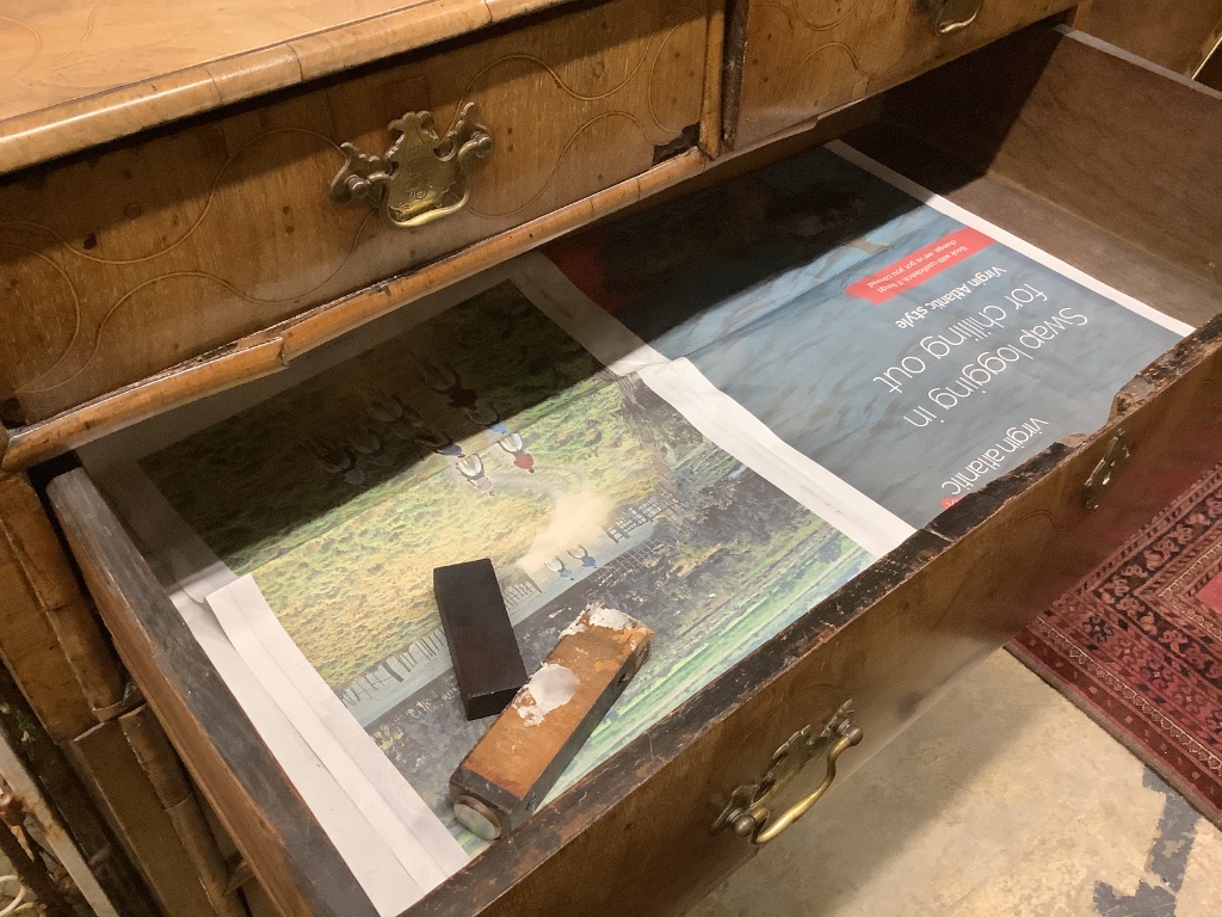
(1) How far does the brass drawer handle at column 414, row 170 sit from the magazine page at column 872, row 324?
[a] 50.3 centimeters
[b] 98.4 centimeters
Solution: [a] 50.3 centimeters
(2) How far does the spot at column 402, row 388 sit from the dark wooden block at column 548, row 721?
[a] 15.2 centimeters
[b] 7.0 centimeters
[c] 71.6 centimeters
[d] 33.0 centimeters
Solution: [d] 33.0 centimeters
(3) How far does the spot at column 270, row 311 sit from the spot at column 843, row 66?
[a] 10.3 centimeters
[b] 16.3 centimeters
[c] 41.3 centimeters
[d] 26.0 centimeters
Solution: [c] 41.3 centimeters
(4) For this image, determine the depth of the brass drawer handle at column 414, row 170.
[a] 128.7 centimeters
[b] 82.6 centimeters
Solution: [b] 82.6 centimeters
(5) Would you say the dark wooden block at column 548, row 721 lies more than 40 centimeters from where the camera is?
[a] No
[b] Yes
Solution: [b] Yes
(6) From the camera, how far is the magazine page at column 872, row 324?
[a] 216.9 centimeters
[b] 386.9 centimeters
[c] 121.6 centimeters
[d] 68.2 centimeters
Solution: [c] 121.6 centimeters
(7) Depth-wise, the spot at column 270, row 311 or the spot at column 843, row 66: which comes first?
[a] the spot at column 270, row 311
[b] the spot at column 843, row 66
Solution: [a] the spot at column 270, row 311
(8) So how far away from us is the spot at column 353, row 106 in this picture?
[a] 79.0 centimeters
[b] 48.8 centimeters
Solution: [a] 79.0 centimeters
